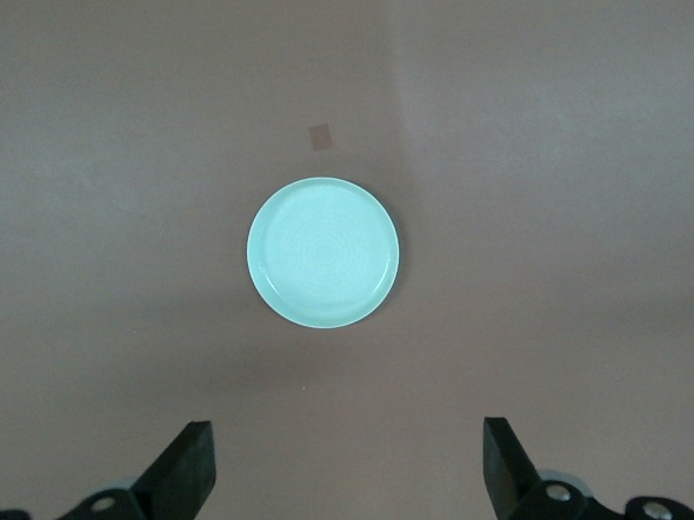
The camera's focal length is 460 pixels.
Camera frame question: should the TCP go up or down to point at the plate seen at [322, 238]?
=> up
Looking at the image, how far left or right of the fingertips is the plate, in mm? Positive means right.
=> -61
What is the remaining forward travel for the fingers to reach the plate, in mm?
=> 405
